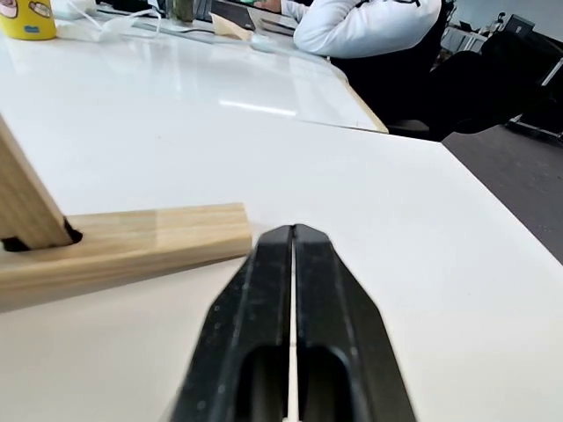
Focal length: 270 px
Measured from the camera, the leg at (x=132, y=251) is one hundred forty-nine millimetres away.
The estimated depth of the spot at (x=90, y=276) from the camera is one hundred forty-five millimetres.
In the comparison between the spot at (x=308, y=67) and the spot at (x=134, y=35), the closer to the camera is the spot at (x=134, y=35).
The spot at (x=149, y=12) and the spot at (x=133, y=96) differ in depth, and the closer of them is the spot at (x=133, y=96).
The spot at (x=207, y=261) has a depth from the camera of one hundred seventy-six millimetres.
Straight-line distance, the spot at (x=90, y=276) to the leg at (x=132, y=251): twenty-five millimetres.
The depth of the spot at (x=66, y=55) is three hundred fifty-seven millimetres.
